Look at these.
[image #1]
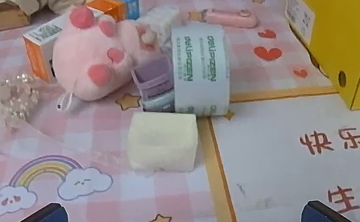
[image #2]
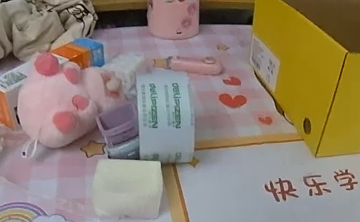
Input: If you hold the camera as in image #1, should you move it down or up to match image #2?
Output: up
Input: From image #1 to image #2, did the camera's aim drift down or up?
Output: up
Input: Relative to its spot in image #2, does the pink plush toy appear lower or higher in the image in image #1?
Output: higher
